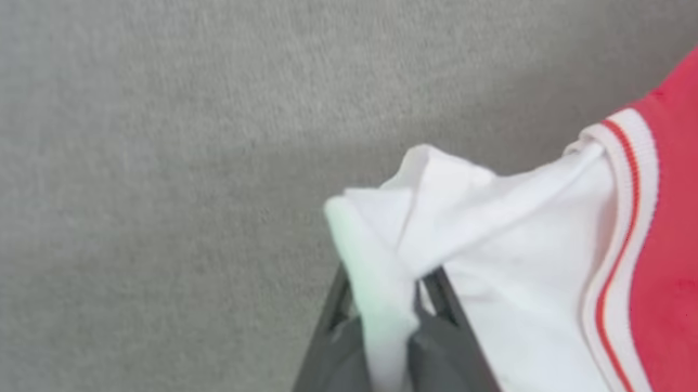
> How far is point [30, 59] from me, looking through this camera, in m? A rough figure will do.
Depth: 0.27 m.
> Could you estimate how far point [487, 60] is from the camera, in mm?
I'd estimate 254 mm.
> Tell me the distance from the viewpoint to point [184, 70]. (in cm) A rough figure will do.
Somewhere near 26 cm.
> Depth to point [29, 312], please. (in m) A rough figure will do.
Roughly 0.23 m from the viewpoint.
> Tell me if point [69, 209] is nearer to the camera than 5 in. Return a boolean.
false
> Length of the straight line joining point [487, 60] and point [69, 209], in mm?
Just about 202 mm.
